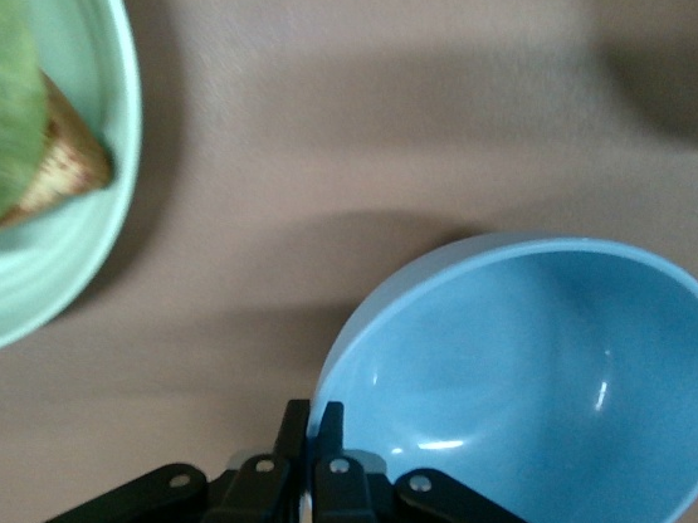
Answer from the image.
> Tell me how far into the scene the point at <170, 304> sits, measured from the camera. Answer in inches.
Approx. 7.8 in
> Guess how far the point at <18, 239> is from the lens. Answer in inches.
Approx. 7.2 in
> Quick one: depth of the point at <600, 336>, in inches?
Approx. 7.2 in
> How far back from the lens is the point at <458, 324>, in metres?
Approx. 0.192 m
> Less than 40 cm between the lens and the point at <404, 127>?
Yep
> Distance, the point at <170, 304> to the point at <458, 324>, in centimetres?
Approx. 11.6 cm
